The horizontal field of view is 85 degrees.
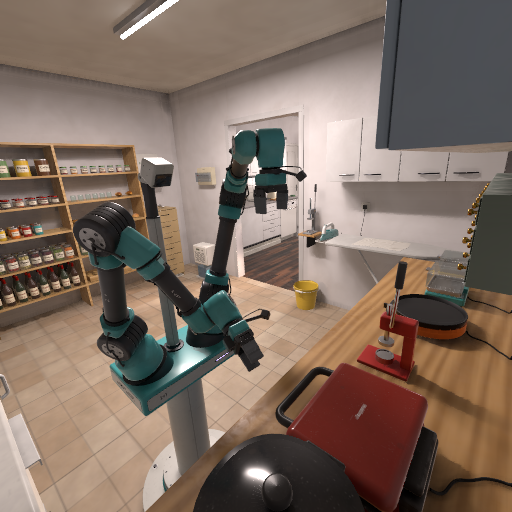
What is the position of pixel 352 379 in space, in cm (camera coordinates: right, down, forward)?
(25.5, 32.6, 73.4)

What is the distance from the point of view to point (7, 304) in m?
2.884

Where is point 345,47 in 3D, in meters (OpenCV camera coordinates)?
(0.782, -1.822, 2.428)

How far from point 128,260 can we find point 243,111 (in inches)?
123.63

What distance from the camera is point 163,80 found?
3492 millimetres

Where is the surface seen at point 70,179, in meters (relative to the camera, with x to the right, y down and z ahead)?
(-2.236, -0.922, 3.350)

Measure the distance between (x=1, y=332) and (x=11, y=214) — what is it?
1.273 metres

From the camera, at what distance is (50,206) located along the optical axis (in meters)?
2.982

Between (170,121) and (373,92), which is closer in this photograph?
(373,92)

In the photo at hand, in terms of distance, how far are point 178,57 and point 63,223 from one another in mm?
2274

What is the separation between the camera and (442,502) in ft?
1.853

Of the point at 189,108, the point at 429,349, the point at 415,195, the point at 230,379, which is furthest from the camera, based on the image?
the point at 189,108

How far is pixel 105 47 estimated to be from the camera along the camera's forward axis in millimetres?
2502

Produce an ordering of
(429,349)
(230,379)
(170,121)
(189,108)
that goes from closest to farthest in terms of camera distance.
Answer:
(429,349)
(230,379)
(189,108)
(170,121)

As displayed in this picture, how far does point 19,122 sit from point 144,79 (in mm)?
1442

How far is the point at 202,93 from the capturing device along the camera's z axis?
12.023 feet

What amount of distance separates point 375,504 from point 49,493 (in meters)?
1.792

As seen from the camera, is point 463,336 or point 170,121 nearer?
point 463,336

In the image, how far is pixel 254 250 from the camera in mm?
5271

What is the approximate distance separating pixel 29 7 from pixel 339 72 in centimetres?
236.2

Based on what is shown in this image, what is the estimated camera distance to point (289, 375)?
926 millimetres

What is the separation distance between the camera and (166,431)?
1758mm
